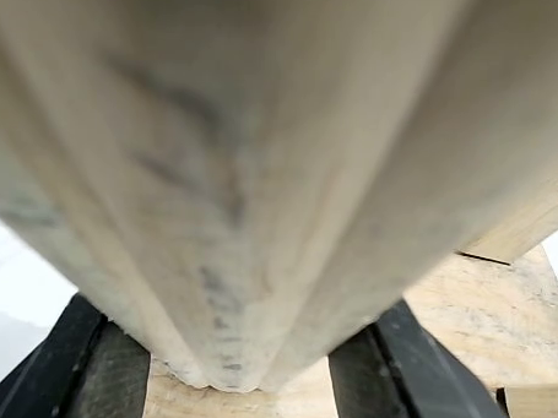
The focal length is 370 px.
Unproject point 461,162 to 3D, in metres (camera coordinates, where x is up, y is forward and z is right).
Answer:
(0.004, 0.040, 0.018)

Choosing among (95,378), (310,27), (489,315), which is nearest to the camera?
(310,27)

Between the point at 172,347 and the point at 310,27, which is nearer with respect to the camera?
the point at 310,27

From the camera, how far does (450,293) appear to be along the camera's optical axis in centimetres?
18.5

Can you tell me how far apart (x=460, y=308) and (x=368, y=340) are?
0.451 feet

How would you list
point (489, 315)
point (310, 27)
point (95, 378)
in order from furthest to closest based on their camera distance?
point (489, 315), point (95, 378), point (310, 27)

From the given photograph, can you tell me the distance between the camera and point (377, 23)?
3.1cm

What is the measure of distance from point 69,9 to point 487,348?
196mm

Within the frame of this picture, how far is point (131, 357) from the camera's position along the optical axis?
7.0 cm

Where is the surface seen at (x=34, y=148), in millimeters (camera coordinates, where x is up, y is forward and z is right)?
(6, 38, -26)

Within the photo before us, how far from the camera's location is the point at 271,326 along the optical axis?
62 mm

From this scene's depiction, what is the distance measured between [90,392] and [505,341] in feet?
0.600

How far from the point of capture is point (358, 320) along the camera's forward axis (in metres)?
0.065

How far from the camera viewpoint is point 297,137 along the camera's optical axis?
3.7cm

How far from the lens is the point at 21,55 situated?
3.2 cm

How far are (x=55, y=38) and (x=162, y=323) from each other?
45mm

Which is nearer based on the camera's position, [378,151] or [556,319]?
[378,151]

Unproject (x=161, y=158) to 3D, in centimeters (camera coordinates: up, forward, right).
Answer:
(0.5, 3.8, -1.2)

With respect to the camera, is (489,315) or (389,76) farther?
(489,315)

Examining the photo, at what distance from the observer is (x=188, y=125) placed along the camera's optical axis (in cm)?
3.5

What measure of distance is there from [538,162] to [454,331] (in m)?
0.153

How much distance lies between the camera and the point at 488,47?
0.033 m
